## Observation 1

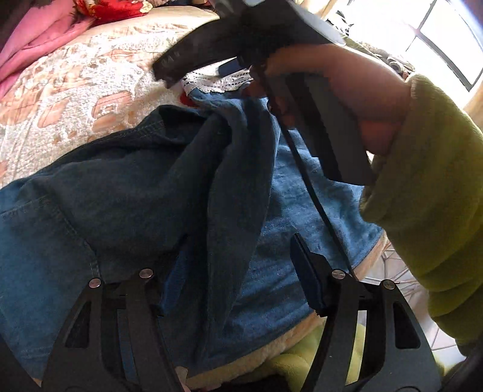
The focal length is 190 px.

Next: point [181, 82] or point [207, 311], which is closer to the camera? point [207, 311]
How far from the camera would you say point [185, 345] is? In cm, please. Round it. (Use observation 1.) 8
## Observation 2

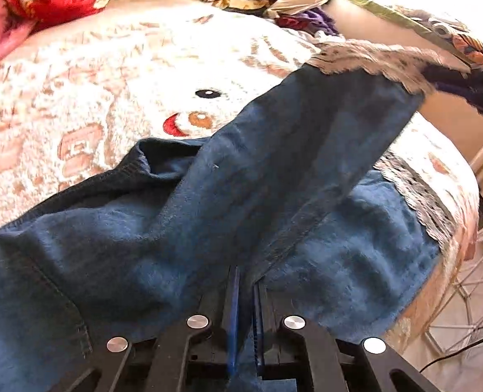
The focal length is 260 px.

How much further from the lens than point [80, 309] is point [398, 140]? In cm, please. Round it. 20
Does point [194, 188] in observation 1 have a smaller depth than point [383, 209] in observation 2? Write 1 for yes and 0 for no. 1
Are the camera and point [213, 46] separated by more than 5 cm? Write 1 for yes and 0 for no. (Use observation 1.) 1
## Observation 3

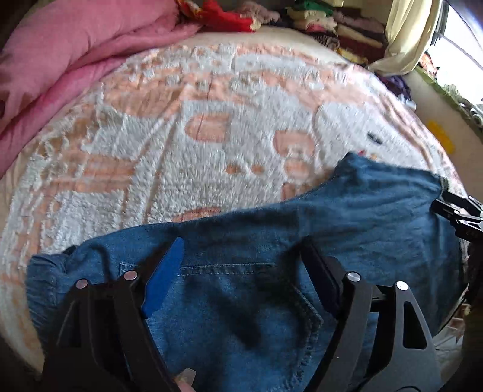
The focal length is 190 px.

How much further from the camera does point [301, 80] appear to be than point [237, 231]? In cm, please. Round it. 18
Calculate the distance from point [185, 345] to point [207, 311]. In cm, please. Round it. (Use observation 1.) 3
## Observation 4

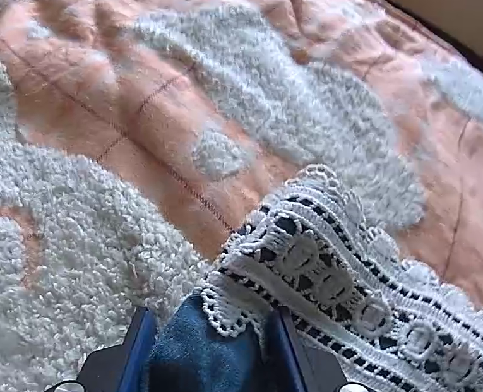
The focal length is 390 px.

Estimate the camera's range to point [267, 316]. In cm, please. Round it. 11
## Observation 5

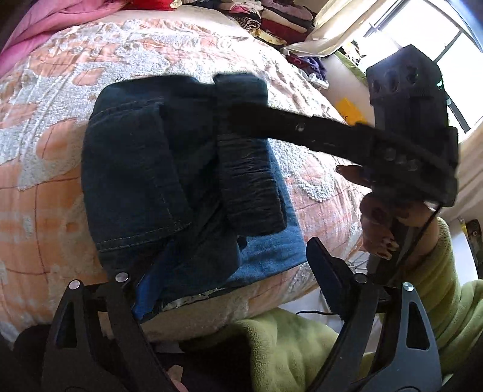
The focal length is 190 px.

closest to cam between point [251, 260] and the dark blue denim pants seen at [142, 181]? dark blue denim pants seen at [142, 181]
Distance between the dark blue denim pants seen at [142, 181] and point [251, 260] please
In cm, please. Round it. 11
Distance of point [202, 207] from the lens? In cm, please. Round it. 12
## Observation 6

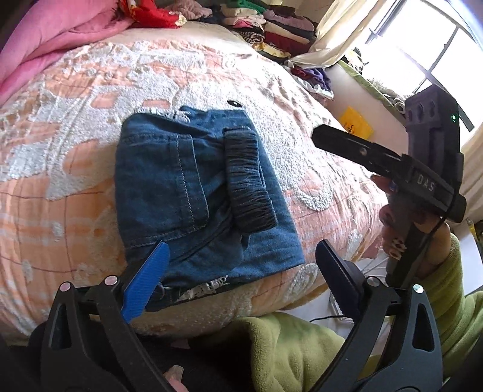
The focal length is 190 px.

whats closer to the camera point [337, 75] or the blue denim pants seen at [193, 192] blue denim pants seen at [193, 192]
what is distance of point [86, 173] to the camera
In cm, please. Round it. 15
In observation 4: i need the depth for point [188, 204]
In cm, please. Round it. 14
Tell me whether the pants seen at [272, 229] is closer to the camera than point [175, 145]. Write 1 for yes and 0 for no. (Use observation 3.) 1
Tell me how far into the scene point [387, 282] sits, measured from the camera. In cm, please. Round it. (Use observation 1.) 6
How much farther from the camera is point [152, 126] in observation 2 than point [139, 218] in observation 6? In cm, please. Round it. 10
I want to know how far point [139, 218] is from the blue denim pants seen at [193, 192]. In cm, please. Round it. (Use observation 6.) 5
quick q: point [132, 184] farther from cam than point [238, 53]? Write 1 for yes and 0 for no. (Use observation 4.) 0
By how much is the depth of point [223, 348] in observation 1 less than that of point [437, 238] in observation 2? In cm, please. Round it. 11
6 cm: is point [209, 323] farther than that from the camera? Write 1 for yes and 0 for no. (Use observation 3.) 1
